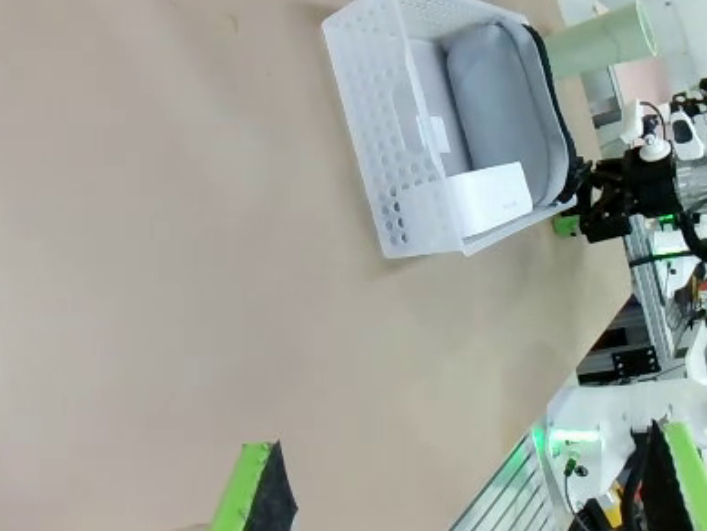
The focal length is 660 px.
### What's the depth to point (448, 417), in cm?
about 53.6 centimetres

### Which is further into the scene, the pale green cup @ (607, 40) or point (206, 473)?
the pale green cup @ (607, 40)

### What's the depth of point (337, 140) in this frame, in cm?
about 48.2 centimetres

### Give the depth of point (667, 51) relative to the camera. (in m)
about 2.614 metres

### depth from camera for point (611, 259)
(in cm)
about 98.0 centimetres

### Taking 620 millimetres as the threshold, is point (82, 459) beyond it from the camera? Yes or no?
no

